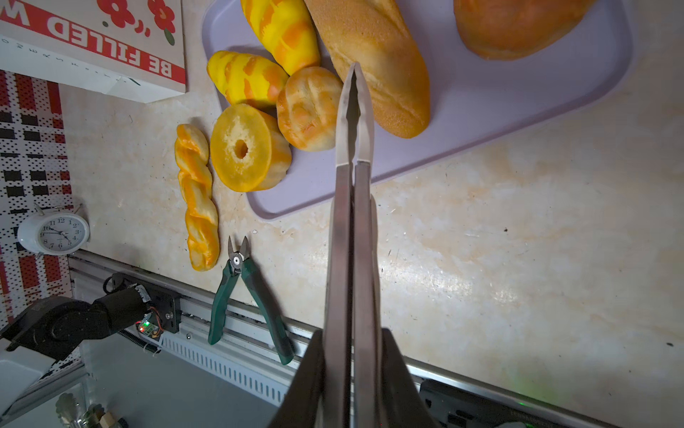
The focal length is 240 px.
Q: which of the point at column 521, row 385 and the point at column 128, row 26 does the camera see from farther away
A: The point at column 128, row 26.
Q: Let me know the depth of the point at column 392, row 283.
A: 26.5 cm.
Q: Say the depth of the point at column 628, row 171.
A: 18.1 cm.
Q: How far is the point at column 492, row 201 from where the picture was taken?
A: 21.9 cm.
